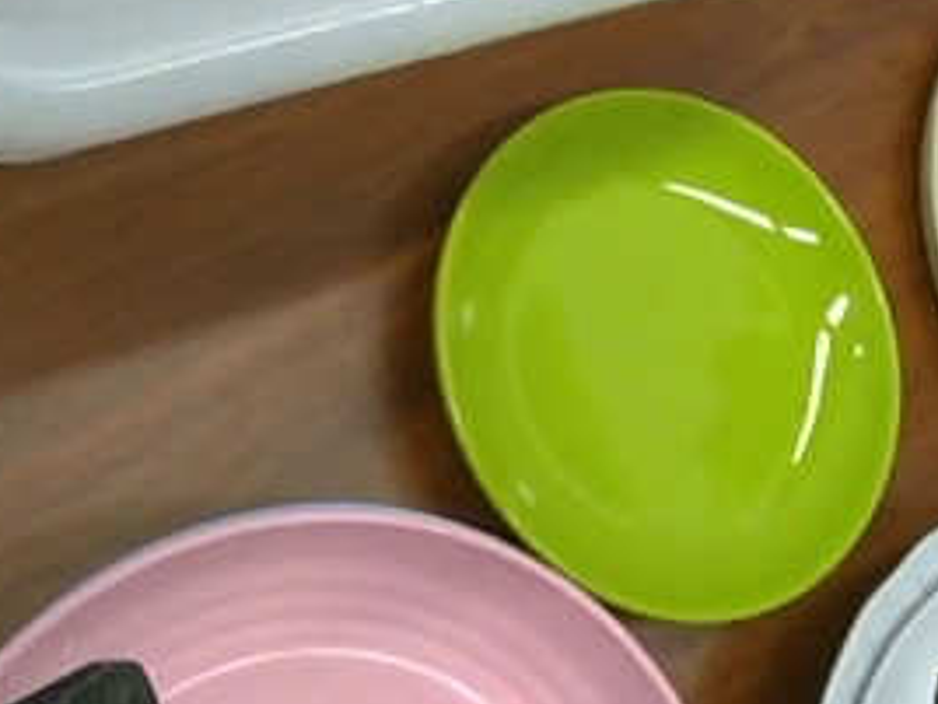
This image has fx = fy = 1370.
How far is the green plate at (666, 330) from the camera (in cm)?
39.1
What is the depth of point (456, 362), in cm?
34.6
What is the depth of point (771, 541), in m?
0.394
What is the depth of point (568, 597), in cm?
32.4
